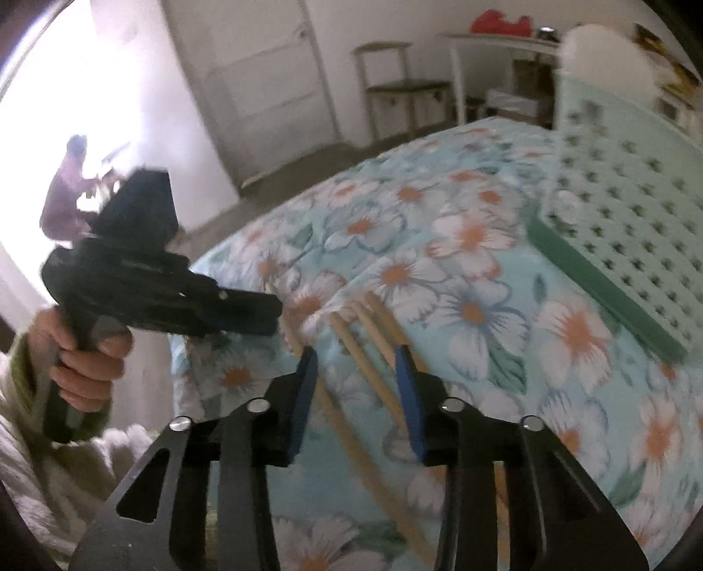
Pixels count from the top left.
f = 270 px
Of the lone stick @ (338, 417) and the stool @ (404, 88), the camera is closer to the lone stick.
The distance between the lens and the door @ (268, 79) is 122 centimeters.
The distance separating the door @ (268, 79) and the stool @ (404, 88) is roughly 83 centimeters.
In camera coordinates, pixel (396, 467) has a depth of 11 centimeters.
